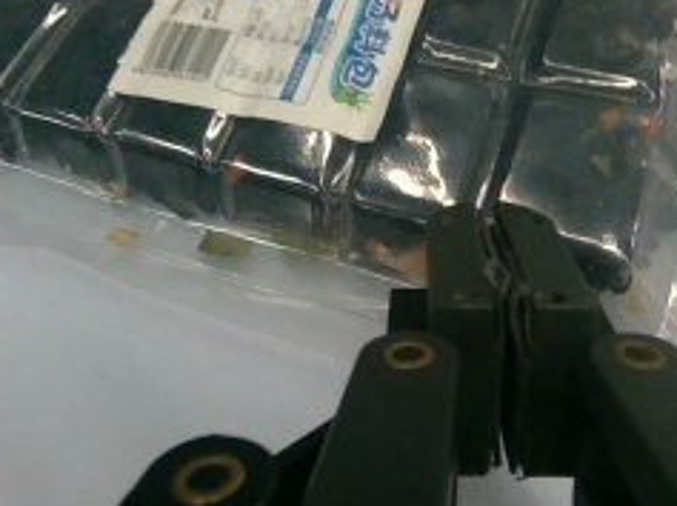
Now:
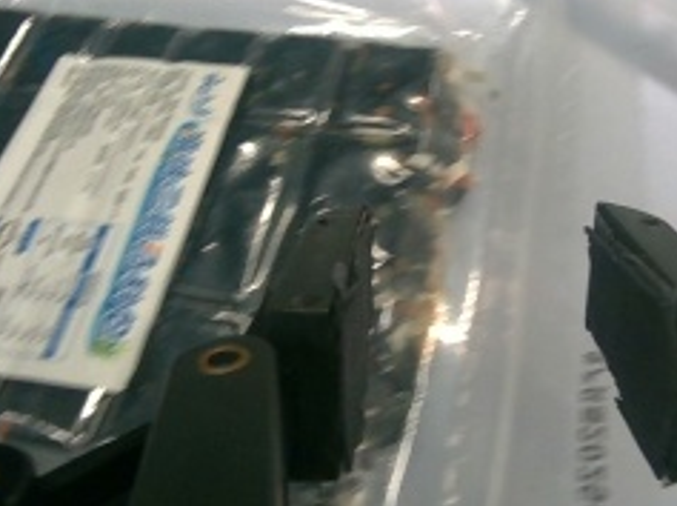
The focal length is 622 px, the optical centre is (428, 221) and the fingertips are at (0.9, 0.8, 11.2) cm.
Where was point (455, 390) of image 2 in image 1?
out of view
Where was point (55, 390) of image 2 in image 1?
[300, 130]
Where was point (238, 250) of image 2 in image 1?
[489, 11]
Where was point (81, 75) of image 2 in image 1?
out of view
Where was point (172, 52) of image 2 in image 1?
out of view
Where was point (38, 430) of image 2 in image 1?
[285, 171]
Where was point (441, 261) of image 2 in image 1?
out of view
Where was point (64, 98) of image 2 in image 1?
out of view
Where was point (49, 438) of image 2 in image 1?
[299, 180]
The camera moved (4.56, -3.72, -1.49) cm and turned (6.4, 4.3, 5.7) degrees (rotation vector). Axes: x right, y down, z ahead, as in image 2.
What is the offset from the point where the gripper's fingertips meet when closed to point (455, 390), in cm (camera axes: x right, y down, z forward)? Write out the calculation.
Match in image 1: out of view, so can't triangulate
Depth ≈ 14.4 cm
Right of the camera = (x - centre x) * depth / focal length = (455 - 428) * 14.4 / 622 = 0.6 cm
Down from the camera = (y - centre y) * depth / focal length = (390 - 221) * 14.4 / 622 = 3.9 cm
From the fingertips = (right, down, depth) - fingertips = (0.6, 3.9, 14.4) - (0.9, 0.8, 11.2) = (-0.3, 3.1, 3.2) cm
Between the fingers? no
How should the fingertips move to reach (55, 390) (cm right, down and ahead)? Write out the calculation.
Match in image 1: (300, 130)
Lens distortion: small
Corrected for the turn = (300, 130) rotated by (-6.4, -4.3, -5.7) degrees = (247, 215)
Parallax in x = 247 - 55 = 192 px
Pixels from centre = 247 - 428 = -181 px
Depth = (focal length * move right - pixels from centre * move ahead) / parallax = (622 * 4.56 - (-181) * (-1.49)) / 192 = (2836.32 - 269.69) / 192 = 2566.63 / 192 = 13.4 cm
Right of the camera = (x - centre x) * depth / focal length = (55 - 428) * 13.4 / 622 = -8.0 cm
Down from the camera = (y - centre y) * depth / focal length = (390 - 221) * 13.4 / 622 = 3.6 cm
From the fingertips = (right, down, depth) - fingertips = (-8.0, 3.6, 13.4) - (0.9, 0.8, 11.2) = (-8.9, 2.8, 2.2) cm
Between the fingers? no
